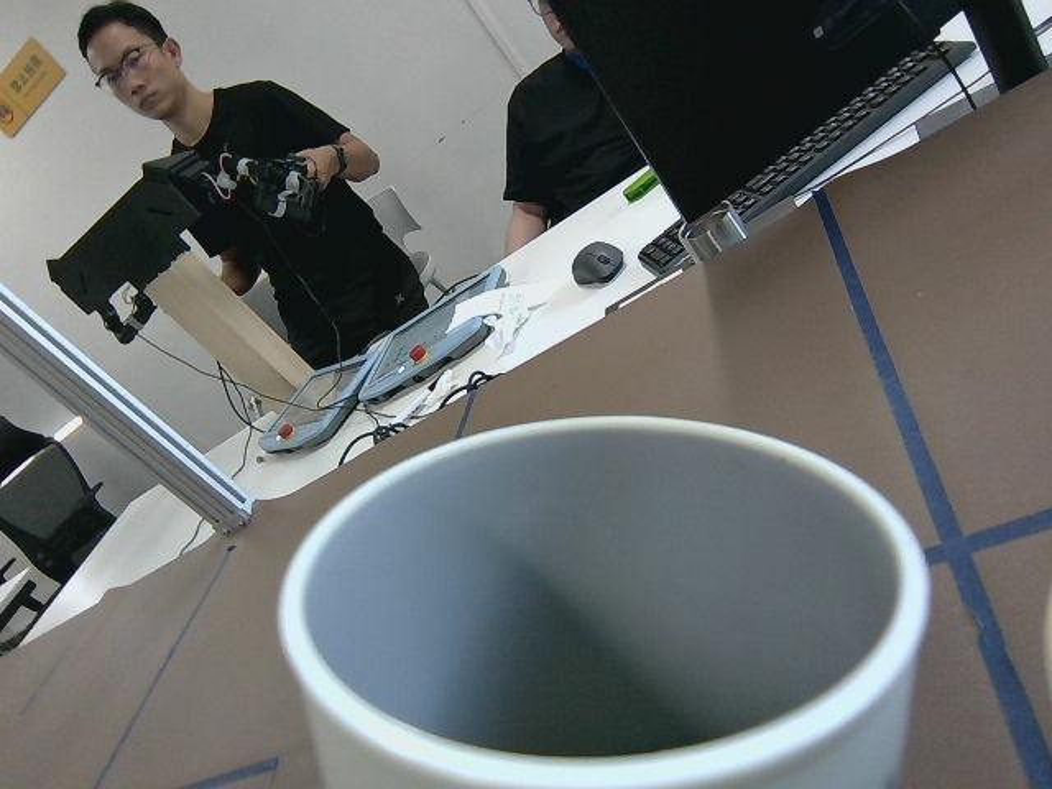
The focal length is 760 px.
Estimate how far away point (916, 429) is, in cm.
40.6
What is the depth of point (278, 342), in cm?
170.2
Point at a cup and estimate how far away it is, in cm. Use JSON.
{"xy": [592, 576], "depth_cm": 14.2}
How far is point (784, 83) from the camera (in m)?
0.675
